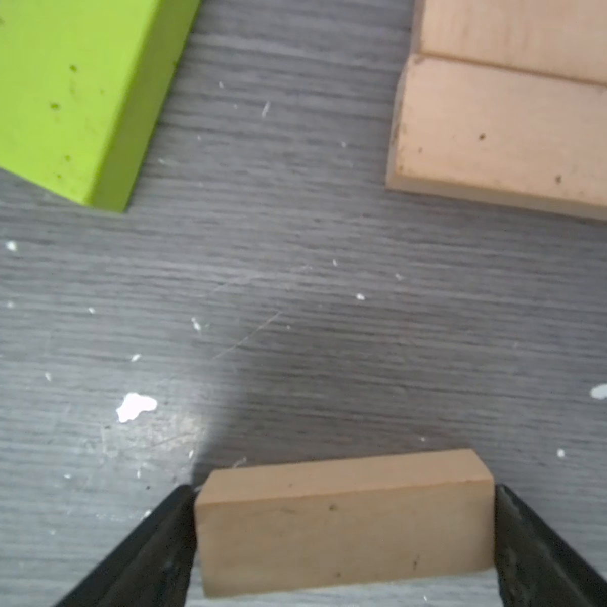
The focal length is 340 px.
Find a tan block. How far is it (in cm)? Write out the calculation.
Location: (393, 517)
Endpoints: (197, 535), (493, 508)
Size in pixels = sqrt((493 - 197)**2 + (535 - 508)**2) = 297 px
Physical size ~ 6.9 cm
Depth = focal length * physical size / size in pixels = 340 * 6.9 / 297 = 7.9 cm
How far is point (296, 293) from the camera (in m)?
0.091
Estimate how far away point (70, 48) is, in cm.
7.0
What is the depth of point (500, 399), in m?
0.095
